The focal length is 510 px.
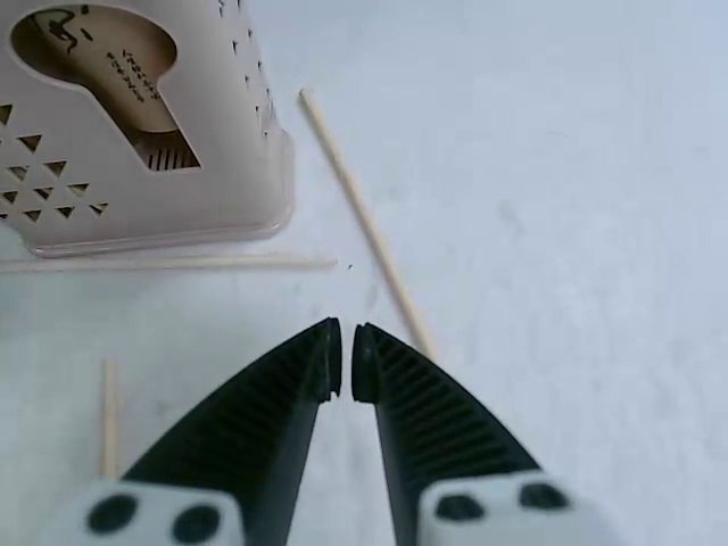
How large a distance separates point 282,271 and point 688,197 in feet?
0.658

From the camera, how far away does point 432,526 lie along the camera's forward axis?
0.074 metres

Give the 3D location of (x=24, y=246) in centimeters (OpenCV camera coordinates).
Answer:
(-17.1, -1.3, 25.1)

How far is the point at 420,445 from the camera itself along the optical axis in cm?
9.5

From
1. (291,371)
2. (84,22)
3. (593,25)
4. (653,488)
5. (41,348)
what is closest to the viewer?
(291,371)

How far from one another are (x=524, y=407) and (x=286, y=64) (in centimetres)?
23.6

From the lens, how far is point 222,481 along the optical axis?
83mm

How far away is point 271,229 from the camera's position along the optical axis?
0.256 m

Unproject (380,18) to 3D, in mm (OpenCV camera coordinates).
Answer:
(3, -159, 320)

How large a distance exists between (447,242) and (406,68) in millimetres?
118

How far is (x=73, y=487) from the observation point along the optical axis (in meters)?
0.213

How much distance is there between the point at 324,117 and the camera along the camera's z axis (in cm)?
29.0

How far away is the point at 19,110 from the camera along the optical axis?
0.546ft

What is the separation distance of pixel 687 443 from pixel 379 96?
22.6 centimetres

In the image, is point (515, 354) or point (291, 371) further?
point (515, 354)

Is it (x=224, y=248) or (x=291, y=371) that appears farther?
(x=224, y=248)

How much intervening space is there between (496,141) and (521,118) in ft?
0.067

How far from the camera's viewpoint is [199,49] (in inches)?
6.37

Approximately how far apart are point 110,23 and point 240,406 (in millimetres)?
119

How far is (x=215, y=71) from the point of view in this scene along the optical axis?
0.172m

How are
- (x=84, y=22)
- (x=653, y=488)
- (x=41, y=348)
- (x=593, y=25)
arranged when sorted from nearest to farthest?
(x=84, y=22)
(x=653, y=488)
(x=41, y=348)
(x=593, y=25)

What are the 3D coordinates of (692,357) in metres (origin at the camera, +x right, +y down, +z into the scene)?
(0.133, 0.035, 0.217)

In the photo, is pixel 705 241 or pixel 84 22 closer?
pixel 84 22
